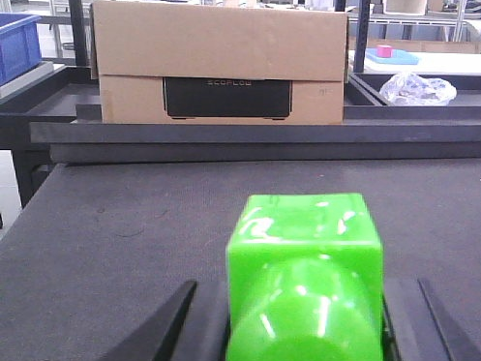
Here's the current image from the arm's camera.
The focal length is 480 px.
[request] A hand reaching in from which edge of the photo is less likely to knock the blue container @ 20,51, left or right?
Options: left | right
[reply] right
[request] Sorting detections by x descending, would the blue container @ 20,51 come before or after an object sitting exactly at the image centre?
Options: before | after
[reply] after
